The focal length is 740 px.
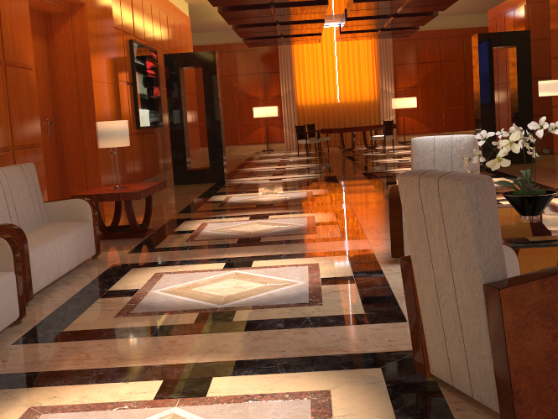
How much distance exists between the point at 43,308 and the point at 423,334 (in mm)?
2981

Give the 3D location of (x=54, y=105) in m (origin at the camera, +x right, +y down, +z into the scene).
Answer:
(-2.80, -1.30, 9.33)

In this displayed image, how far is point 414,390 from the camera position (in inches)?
127

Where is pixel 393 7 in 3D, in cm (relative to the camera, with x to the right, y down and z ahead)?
(240, -421, 1538)

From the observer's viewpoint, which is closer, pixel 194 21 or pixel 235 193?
pixel 235 193

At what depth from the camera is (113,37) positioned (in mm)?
10451

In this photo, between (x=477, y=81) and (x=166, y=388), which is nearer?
(x=166, y=388)

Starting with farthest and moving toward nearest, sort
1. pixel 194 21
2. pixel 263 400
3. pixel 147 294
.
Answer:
pixel 194 21
pixel 147 294
pixel 263 400

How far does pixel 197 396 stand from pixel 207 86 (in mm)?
11209

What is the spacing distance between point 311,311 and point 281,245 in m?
2.39

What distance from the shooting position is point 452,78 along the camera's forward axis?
82.6 ft

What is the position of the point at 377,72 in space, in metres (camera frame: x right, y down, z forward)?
(3.36, -4.67, 25.21)

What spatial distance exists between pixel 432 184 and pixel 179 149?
11.7m

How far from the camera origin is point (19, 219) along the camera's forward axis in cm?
617

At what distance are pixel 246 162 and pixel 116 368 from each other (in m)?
16.3

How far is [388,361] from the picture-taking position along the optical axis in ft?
11.9

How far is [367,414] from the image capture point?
3025mm

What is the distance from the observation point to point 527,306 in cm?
264

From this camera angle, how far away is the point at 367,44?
2505 cm

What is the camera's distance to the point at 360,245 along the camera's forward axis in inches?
265

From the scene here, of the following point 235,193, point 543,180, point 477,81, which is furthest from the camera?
point 477,81

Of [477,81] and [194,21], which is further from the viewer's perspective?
[194,21]

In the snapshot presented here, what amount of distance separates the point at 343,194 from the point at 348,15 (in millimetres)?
6644
